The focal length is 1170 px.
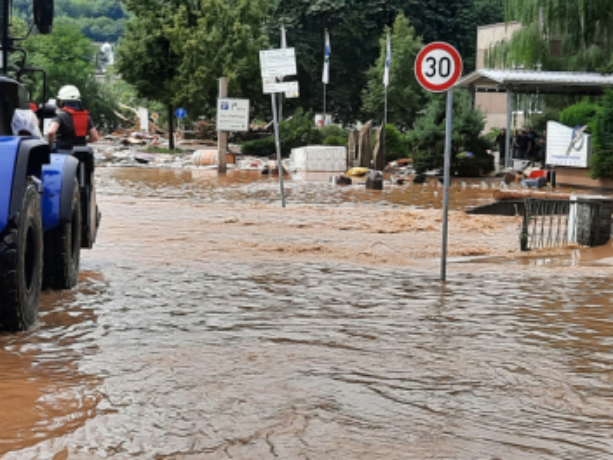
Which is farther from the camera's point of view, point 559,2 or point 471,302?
point 559,2

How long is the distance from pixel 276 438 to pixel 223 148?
123 feet

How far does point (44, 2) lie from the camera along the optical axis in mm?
10403

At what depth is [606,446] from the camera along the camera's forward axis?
6645mm

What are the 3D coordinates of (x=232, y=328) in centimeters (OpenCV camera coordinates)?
(-64, 85, 1013)

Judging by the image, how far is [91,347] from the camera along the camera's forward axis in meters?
9.04

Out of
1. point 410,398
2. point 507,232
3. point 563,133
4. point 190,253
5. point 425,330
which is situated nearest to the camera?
point 410,398

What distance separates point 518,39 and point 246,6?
54.0 ft

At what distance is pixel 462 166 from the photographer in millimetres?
38220

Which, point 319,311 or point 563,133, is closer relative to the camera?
point 319,311

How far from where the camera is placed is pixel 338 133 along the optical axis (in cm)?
5328

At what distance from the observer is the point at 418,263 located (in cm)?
1584

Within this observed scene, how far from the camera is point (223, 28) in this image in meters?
60.2

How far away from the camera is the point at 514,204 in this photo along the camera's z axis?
2495 centimetres

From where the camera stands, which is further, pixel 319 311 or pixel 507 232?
pixel 507 232

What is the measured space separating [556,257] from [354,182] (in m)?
19.4

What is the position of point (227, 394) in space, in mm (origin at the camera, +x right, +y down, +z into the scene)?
(-514, 1065, 7575)

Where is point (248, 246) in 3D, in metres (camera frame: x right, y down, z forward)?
(-0.87, 0.24, 17.39)

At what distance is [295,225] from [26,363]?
43.5 ft

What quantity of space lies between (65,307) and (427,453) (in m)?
5.46

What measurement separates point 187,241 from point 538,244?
5531mm

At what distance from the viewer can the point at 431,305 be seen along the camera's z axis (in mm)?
11928

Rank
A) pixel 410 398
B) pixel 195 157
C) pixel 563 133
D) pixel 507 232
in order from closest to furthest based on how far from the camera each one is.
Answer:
pixel 410 398 < pixel 507 232 < pixel 563 133 < pixel 195 157
